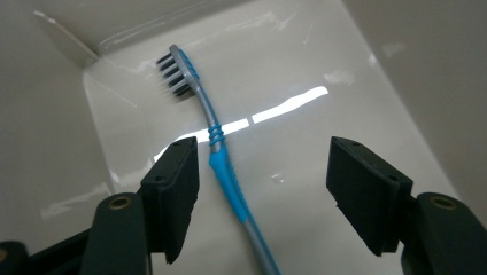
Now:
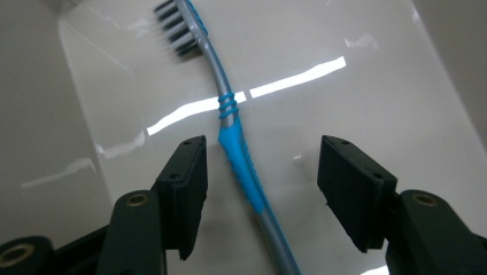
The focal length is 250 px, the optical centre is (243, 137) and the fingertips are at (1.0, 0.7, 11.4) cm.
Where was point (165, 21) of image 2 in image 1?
[165, 70]
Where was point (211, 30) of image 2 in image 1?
[202, 75]
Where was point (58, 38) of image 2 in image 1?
[82, 87]
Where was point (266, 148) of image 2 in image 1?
[249, 169]
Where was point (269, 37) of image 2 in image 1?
[250, 77]
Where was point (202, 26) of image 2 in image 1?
[194, 73]
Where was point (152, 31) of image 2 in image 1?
[155, 78]
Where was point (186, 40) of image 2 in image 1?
[182, 84]
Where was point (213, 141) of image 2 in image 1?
[204, 165]
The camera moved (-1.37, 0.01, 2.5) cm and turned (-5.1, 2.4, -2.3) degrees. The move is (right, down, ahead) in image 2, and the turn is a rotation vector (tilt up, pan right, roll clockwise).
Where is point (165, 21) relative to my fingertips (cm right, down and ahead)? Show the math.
In image 1: (165, 70)
Lens distortion: small
Corrected for the turn = (165, 70) rotated by (5.1, -2.4, 2.3) degrees = (154, 41)
Shift in y = 41 - 21 = 20 px
Pixels from centre = 41 - 137 = -96 px
Depth = (focal length * move down - pixels from centre * move ahead) / shift = (250 * 0.01 - (-96) * 2.5) / 20 = (2.5 - (-240)) / 20 = 242.5 / 20 = 12.1 cm
Right of the camera = (x - centre x) * depth / focal length = (165 - 243) * 12.1 / 250 = -3.8 cm
Down from the camera = (y - centre y) * depth / focal length = (21 - 137) * 12.1 / 250 = -5.6 cm
From the fingertips = (right, down, depth) - fingertips = (-3.8, -5.6, 12.1) - (1.0, 0.7, 11.4) = (-4.8, -6.3, 0.7) cm
Between the fingers? no
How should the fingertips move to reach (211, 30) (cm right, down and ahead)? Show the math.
In image 1: (202, 75)
Lens distortion: small
Corrected for the turn = (202, 75) rotated by (5.1, -2.4, 2.3) degrees = (193, 48)
Shift in x = 193 - 211 = -18 px
Pixels from centre = 193 - 243 = -50 px
Depth = (focal length * move right - pixels from centre * move ahead) / shift = (250 * (-1.37) - (-50) * 2.5) / (-18) = (-342.5 - (-125)) / (-18) = -217.5 / (-18) = 12.1 cm
Right of the camera = (x - centre x) * depth / focal length = (211 - 243) * 12.1 / 250 = -1.5 cm
Down from the camera = (y - centre y) * depth / focal length = (30 - 137) * 12.1 / 250 = -5.2 cm
From the fingertips = (right, down, depth) - fingertips = (-1.5, -5.2, 12.1) - (1.0, 0.7, 11.4) = (-2.5, -5.9, 0.7) cm
Between the fingers? no
